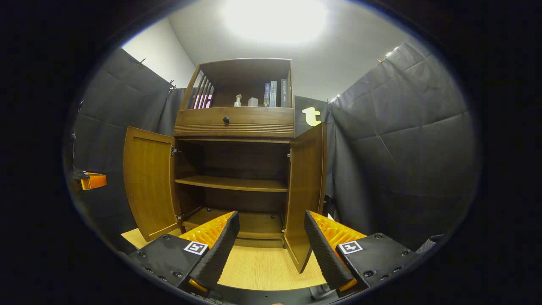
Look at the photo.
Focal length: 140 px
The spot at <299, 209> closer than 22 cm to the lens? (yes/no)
no
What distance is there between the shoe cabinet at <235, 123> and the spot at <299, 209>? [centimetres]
It comes to 43.8 cm.
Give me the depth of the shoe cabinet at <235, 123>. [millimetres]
Roughly 527 mm from the viewpoint.
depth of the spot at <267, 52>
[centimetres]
Roughly 122.6 cm.
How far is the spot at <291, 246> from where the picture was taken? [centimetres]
Close to 41.3 cm.
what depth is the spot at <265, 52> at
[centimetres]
Approximately 122.6 cm.
